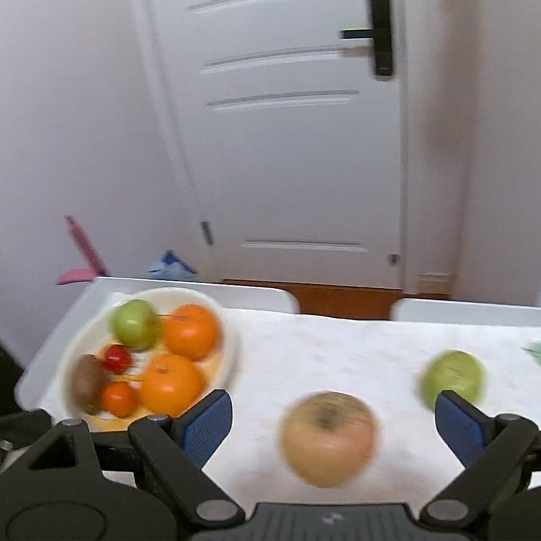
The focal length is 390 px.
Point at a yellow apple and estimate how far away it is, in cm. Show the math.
Position in the image: (328, 438)
Edges: (286, 464), (371, 412)
Span in the image = √((371 - 286)² + (464 - 412)²) = 100 px
Real span ≈ 7.1 cm
Depth = focal length × real span / span in the image = 390 × 7.1 / 100 = 27.7 cm
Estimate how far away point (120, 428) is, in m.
0.323
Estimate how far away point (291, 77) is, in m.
1.010
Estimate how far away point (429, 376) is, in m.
0.311
